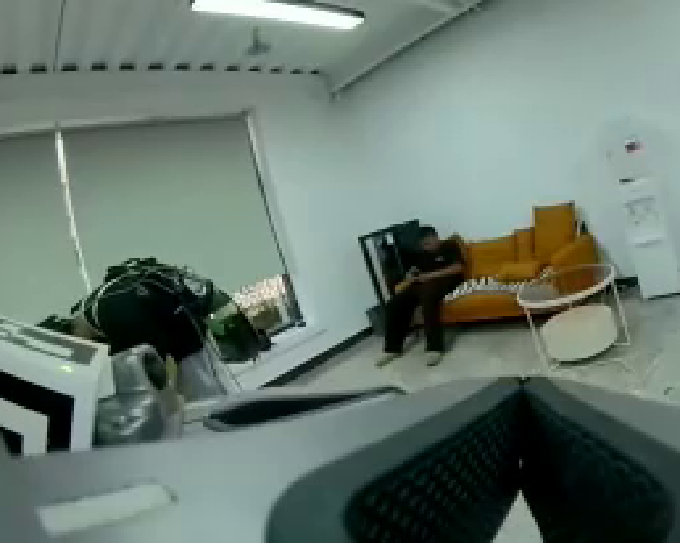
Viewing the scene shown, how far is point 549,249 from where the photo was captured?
8.920 feet

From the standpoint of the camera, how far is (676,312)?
5.918 feet

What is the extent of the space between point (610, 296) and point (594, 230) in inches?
20.85

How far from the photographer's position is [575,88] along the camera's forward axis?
2.29m

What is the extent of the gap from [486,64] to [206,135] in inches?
104.71

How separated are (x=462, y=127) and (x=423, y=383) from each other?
211.1 cm

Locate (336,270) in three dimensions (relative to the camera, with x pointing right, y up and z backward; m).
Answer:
(-0.042, 0.013, -4.237)

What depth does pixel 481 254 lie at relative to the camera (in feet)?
10.79

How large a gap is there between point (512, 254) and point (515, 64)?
1.57 metres

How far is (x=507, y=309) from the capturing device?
107.73 inches

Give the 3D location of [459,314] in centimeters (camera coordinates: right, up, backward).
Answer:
(90.1, -36.1, -306.5)

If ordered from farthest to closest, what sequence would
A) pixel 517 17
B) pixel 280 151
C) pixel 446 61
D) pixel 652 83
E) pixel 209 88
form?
pixel 280 151, pixel 209 88, pixel 446 61, pixel 517 17, pixel 652 83

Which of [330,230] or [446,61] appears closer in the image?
[446,61]

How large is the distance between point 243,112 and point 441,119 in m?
1.94

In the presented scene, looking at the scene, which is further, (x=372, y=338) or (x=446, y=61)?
(x=372, y=338)

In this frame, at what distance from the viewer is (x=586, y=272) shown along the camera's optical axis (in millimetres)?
2282

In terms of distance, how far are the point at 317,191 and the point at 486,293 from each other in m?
2.12

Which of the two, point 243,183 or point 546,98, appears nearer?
point 546,98

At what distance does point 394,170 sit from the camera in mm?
3980

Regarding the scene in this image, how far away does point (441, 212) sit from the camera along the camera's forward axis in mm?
3666

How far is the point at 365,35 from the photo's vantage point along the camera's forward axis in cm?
345.5

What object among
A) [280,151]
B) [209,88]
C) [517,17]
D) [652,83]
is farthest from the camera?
[280,151]

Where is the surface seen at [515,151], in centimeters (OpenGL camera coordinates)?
(135.2, 95.0, -286.3)
